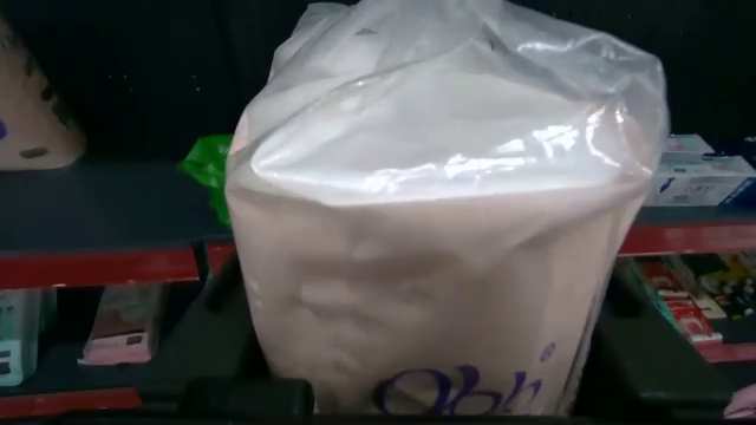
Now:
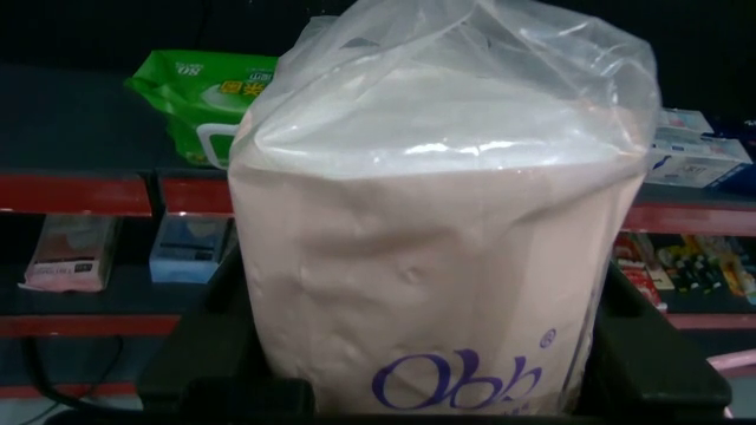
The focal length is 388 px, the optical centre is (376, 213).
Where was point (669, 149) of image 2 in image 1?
[671, 171]
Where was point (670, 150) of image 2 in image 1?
[672, 172]
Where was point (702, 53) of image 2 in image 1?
[694, 82]
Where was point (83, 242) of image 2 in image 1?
[134, 315]
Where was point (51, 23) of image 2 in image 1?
[115, 126]
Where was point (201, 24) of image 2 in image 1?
[234, 112]
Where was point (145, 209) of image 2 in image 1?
[192, 274]
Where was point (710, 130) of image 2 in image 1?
[711, 150]
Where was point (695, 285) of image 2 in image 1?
[749, 310]
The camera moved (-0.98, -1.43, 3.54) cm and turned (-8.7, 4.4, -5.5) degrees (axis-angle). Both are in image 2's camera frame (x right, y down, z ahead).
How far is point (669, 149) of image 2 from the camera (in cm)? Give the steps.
Same point in image 1: (671, 171)
Lens distortion: small
Without the rotation = (671, 171) rotated by (8.7, -4.4, 5.5) degrees = (638, 141)
Disparity in x = 638 - 669 = -31 px
Pixels from centre = 638 - 376 = 262 px
Depth = (focal length * move right - pixels from centre * move ahead) / disparity = (388 * (-0.98) - 262 * 3.54) / (-31) = (-380.24 - 927.48) / (-31) = -1307.72 / (-31) = 42.2 cm
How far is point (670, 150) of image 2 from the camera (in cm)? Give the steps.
Same point in image 1: (672, 172)
Lens distortion: small
Without the rotation = (672, 172) rotated by (8.7, -4.4, 5.5) degrees = (638, 142)
Disparity in x = 638 - 670 = -32 px
Pixels from centre = 638 - 376 = 262 px
Depth = (focal length * move right - pixels from centre * move ahead) / disparity = (388 * (-0.98) - 262 * 3.54) / (-32) = (-380.24 - 927.48) / (-32) = -1307.72 / (-32) = 40.9 cm
